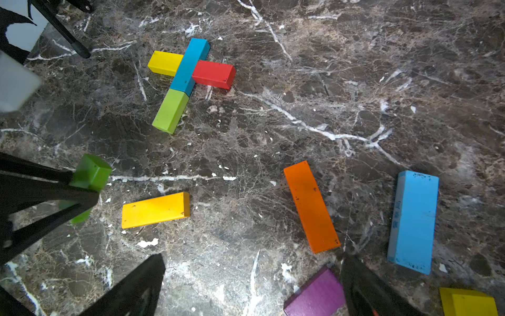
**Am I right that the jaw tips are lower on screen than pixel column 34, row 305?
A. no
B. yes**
A

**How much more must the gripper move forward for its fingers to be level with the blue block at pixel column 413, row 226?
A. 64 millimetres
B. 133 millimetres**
A

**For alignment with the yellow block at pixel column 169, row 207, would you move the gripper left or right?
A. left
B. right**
A

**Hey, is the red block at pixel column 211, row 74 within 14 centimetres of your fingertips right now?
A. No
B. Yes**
A

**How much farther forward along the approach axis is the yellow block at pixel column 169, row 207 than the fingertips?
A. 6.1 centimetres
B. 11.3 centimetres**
B

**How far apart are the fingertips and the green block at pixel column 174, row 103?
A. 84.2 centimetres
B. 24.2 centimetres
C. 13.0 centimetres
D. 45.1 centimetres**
B

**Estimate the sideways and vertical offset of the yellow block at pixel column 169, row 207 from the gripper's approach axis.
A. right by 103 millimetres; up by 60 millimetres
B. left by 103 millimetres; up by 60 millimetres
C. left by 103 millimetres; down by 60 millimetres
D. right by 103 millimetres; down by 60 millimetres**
C

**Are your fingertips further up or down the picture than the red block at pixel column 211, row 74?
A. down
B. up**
A

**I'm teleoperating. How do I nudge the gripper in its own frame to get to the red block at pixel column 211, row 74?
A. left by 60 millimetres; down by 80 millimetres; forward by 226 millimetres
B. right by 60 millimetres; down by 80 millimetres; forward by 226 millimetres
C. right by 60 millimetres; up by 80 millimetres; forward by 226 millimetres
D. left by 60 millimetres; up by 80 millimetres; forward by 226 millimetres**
D

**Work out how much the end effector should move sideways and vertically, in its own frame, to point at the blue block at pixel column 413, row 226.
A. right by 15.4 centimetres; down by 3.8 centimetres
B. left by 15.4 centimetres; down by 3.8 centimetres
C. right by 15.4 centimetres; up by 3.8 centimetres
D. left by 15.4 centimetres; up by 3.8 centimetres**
A

